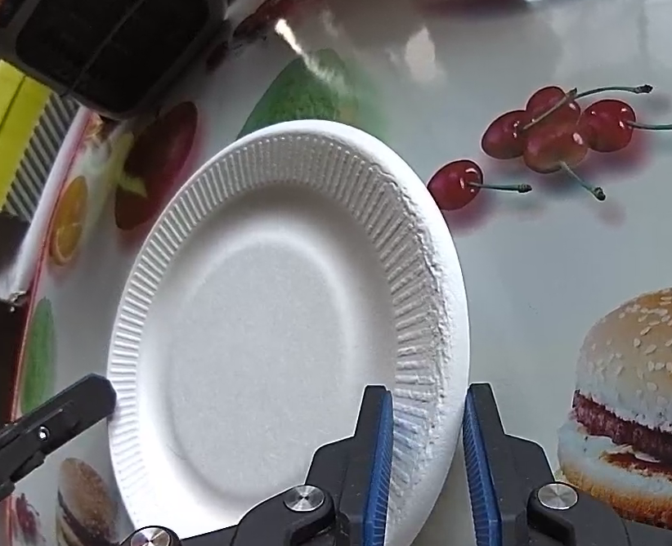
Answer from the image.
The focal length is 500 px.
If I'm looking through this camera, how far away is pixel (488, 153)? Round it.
0.15 m
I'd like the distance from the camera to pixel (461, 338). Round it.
0.12 m
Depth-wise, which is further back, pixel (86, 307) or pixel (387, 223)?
pixel (86, 307)
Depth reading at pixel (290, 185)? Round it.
0.17 m
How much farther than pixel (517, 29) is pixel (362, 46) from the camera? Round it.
0.05 m
